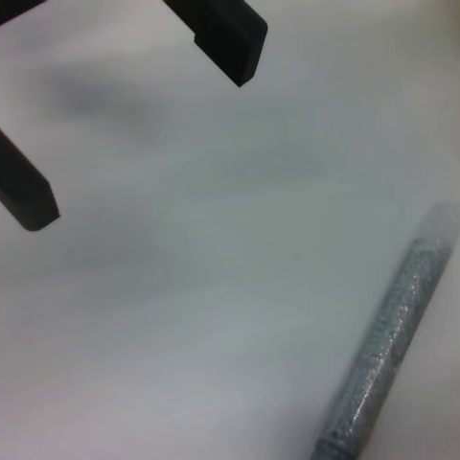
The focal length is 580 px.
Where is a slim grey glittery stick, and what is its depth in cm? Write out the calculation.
Position in the image: (392, 346)
Endpoints: (369, 324), (410, 342)
Size in pixels = √((410 - 369)² + (342 - 324)²) = 45 px
True size ≈ 1.5 cm
Distance from the camera = focal length × true size / size in pixels = 580 × 1.5 / 45 = 19.3 cm
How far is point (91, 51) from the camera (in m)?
0.25
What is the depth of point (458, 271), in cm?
21.5
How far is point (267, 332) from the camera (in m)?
0.20
